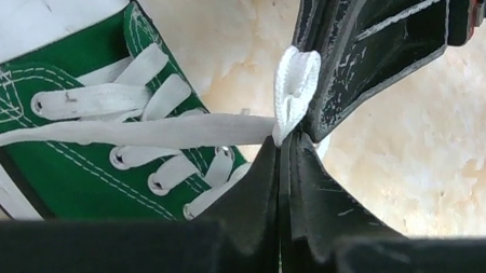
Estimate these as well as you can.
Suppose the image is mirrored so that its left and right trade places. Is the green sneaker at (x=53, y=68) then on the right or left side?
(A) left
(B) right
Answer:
(B) right
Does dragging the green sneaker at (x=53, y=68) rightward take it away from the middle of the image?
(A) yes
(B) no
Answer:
(B) no
